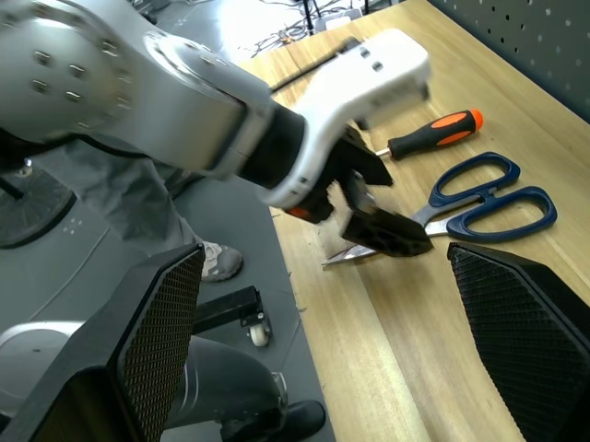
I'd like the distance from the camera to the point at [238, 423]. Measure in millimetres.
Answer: Approximately 507 millimeters.
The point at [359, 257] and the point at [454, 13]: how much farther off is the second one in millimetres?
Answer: The point at [454, 13] is farther by 190 millimeters.
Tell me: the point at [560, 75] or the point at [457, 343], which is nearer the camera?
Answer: The point at [457, 343] is nearer the lens.
